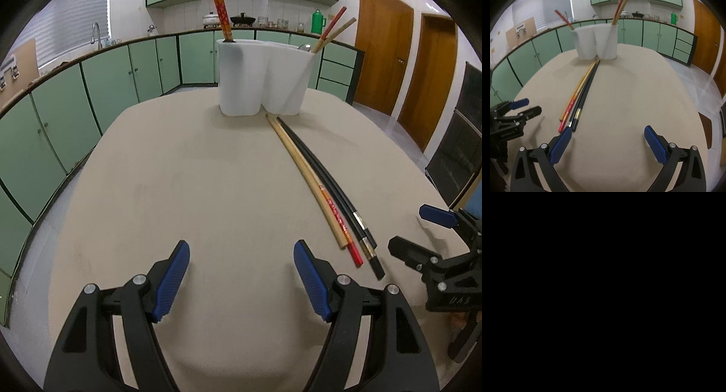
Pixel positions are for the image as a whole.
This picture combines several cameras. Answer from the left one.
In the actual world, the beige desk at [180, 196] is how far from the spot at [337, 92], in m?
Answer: 2.233 metres
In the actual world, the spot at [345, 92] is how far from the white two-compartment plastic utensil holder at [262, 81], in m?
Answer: 2.079 metres
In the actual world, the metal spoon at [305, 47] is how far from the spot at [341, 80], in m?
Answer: 1.942 metres
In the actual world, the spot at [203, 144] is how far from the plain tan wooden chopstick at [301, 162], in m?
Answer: 0.123 metres
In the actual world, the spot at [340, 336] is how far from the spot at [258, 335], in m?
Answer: 0.071 metres
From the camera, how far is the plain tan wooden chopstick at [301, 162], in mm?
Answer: 200 millimetres
